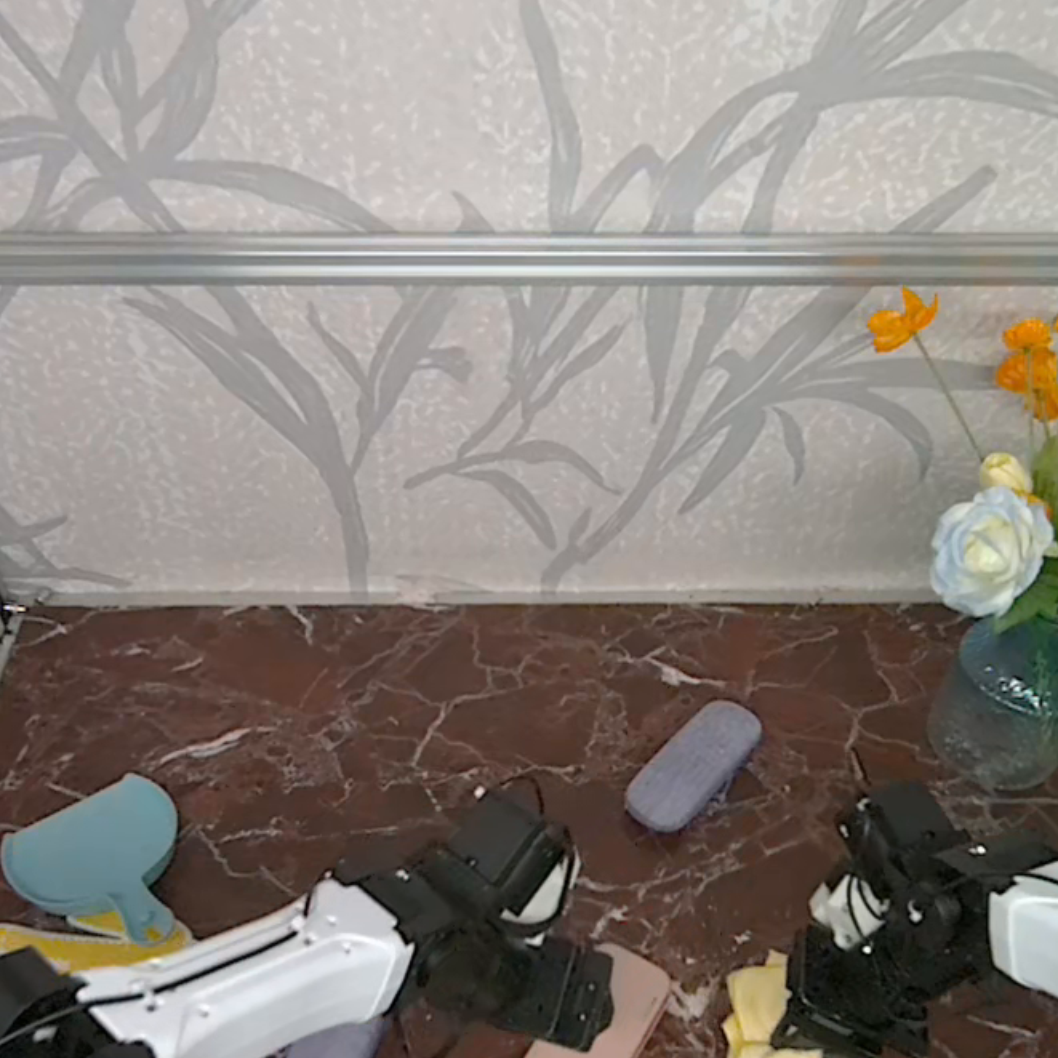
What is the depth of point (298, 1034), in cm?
56.1
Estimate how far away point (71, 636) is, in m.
1.207
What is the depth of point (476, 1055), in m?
0.927
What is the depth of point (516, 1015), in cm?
78.9
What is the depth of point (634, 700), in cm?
115.4
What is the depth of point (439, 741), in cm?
112.4
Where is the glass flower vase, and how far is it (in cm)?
(1013, 697), 100.8 cm
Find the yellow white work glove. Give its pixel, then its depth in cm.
(95, 938), 97.9 cm
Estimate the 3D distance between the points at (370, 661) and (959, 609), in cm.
58.1
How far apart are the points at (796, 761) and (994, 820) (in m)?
0.182
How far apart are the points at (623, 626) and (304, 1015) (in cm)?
72.0
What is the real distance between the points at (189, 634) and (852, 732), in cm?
67.1
